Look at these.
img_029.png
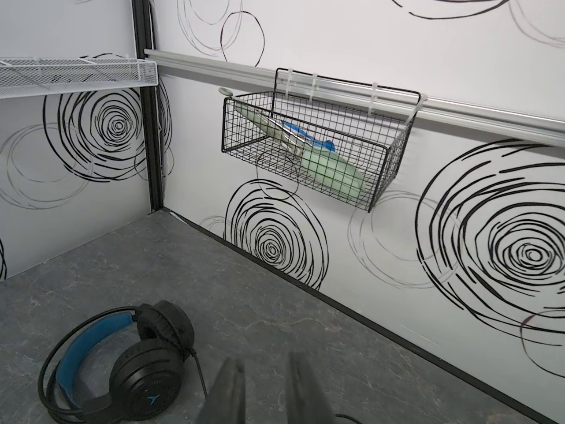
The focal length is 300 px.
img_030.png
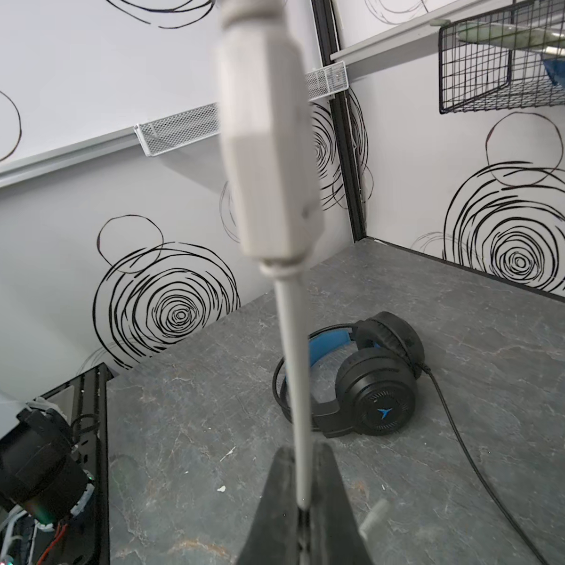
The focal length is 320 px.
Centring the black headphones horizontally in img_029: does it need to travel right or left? right
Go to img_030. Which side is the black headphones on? right
